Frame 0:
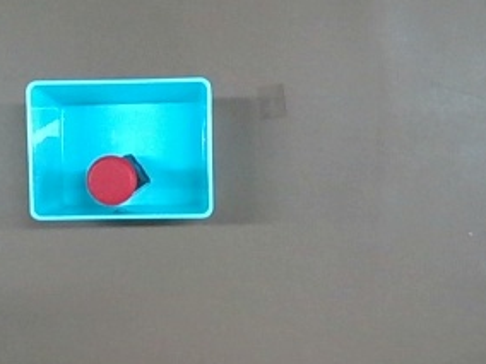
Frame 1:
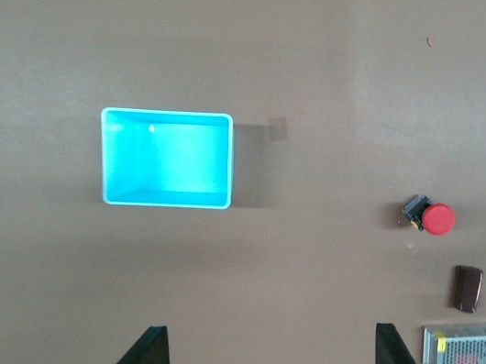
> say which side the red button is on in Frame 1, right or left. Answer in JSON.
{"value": "right"}
